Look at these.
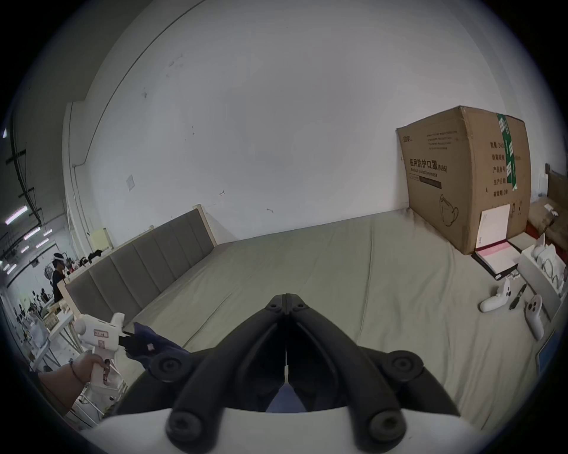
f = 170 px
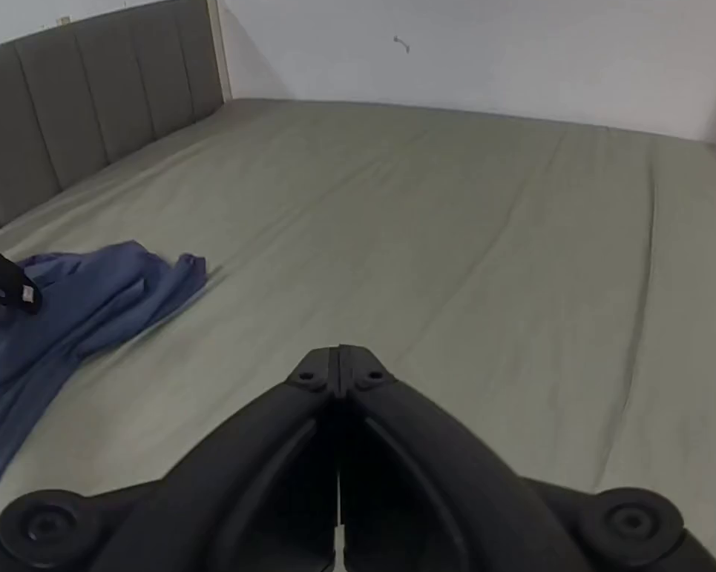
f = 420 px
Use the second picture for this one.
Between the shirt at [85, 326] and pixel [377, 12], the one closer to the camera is the shirt at [85, 326].
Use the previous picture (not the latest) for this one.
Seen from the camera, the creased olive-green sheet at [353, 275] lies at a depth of 51 cm.
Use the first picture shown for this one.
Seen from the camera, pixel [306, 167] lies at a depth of 98 cm.
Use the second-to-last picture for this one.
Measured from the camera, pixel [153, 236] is 83 cm away.
